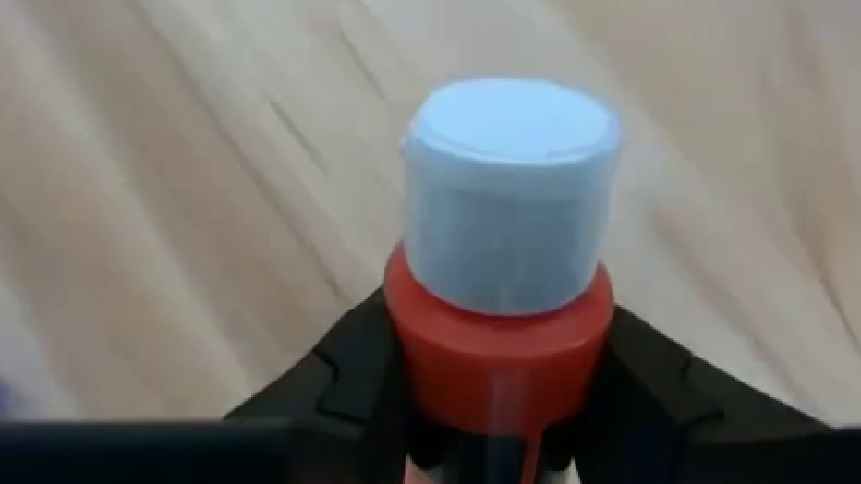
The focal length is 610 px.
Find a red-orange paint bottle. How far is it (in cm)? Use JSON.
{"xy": [496, 281], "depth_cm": 7.4}
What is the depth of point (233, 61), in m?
0.173
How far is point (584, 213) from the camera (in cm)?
7.3
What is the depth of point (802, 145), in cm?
15.7
